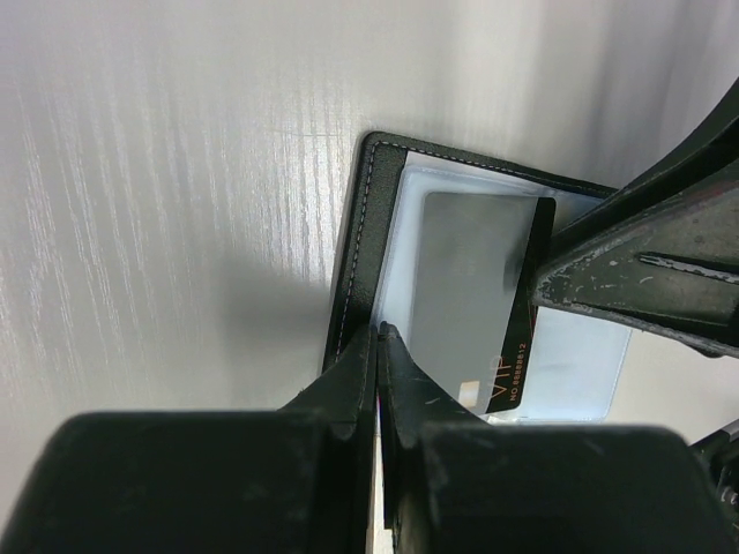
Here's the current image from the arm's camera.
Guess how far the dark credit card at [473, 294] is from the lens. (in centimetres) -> 16.6 cm
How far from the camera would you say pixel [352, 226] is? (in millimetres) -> 139 mm
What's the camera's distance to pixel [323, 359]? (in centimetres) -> 14.9 cm
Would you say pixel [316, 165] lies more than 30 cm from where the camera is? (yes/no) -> No
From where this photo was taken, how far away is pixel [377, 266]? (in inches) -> 5.8 in
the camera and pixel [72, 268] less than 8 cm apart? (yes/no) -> No
